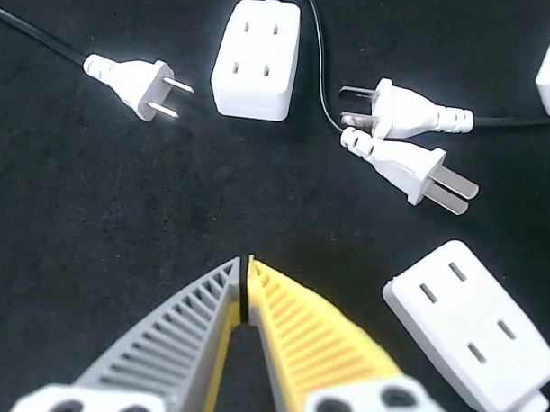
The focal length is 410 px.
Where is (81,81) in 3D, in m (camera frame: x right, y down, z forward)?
(-0.086, -0.056, 0.181)

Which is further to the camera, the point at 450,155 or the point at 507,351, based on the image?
the point at 450,155

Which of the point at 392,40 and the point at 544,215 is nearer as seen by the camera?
the point at 544,215

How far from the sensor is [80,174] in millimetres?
169

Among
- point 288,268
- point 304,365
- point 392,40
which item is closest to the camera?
point 304,365

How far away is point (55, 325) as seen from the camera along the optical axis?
153mm

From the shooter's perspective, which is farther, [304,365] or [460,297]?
[460,297]

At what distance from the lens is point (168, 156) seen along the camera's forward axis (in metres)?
0.170

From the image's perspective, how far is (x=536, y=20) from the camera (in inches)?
7.12

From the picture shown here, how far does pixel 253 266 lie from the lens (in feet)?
0.418

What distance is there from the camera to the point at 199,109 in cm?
17.5

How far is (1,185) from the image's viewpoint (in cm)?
16.9

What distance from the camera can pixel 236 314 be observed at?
0.389ft

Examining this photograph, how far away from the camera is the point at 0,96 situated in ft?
0.594

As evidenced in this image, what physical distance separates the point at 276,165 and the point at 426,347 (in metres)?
0.085

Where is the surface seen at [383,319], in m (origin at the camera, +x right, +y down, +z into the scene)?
(0.039, 0.041, 0.149)

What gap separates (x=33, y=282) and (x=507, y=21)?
0.226 meters

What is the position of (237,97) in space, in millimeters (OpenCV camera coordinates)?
(-15, -42, 157)

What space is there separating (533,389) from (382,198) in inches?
3.04

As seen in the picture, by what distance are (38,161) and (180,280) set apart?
3.19 inches

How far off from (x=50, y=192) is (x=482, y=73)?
18.6 cm

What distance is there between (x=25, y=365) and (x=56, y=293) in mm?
27

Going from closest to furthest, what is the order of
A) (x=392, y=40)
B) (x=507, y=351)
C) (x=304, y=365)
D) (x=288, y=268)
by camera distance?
(x=304, y=365) → (x=507, y=351) → (x=288, y=268) → (x=392, y=40)
